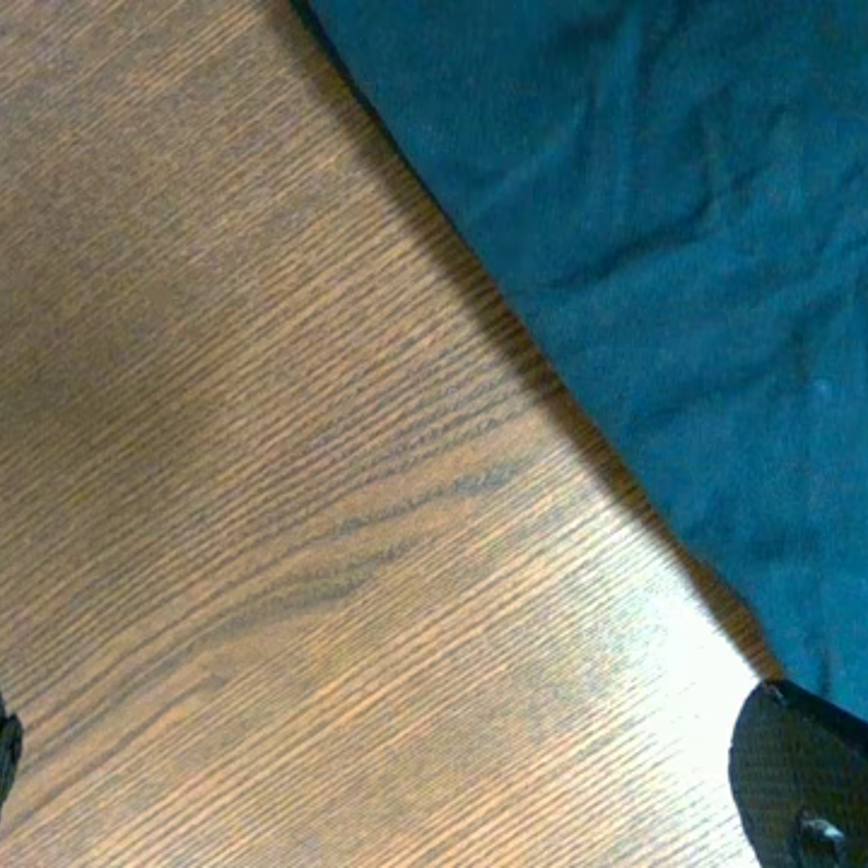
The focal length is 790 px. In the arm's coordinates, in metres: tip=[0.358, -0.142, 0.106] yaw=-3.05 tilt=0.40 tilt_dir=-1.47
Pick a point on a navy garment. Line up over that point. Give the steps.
Navy garment: pixel (794, 201)
Going straight down, the gripper lands at: (375, 547)
Error right in the picture ≈ 0.099 m
Error up in the picture ≈ 0.087 m
Picture right, in the arm's axes = (cos(yaw), sin(yaw)) = (cos(-3.05), sin(-3.05)) = (-0.996, -0.091)
Picture up, in the arm's axes = (-sin(yaw), cos(yaw)) = (0.091, -0.996)
Move = error right × picture right + error up × picture up = 0.099 × (-0.996, -0.091) + 0.087 × (0.091, -0.996) = (-0.091, -0.096) m
Target = tip + move = (0.358, -0.142) + (-0.091, -0.096) = (0.267, -0.238) m
Length of the move = √((-0.091)² + (-0.096)²) = 0.132 m
Lined up before moving (within 0.02 m)? 0.132 ≥ 0.02, so no
